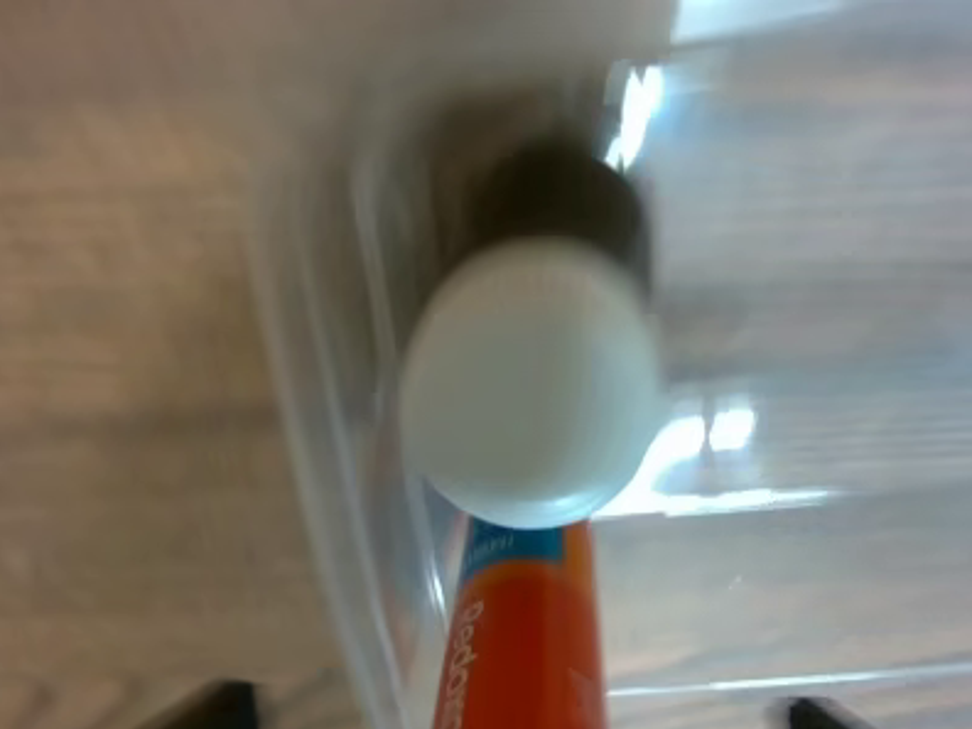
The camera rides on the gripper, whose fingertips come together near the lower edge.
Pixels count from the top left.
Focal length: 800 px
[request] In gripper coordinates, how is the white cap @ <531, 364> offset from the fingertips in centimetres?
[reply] right: 0.2, up: 4.4, forward: 0.6
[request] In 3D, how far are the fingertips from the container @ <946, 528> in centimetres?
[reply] 17.5
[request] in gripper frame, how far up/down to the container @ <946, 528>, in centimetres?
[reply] down: 4.6
